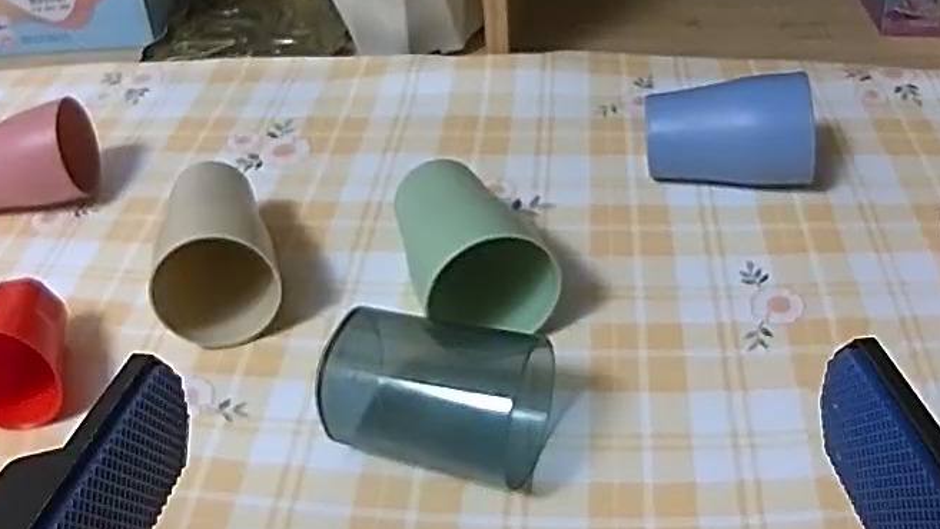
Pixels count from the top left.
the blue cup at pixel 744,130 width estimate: 64 mm
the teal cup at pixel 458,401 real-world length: 104 mm
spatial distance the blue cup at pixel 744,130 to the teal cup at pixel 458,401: 263 mm
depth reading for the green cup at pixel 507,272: 477 mm
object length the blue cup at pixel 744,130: 103 mm
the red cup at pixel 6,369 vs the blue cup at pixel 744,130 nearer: the red cup
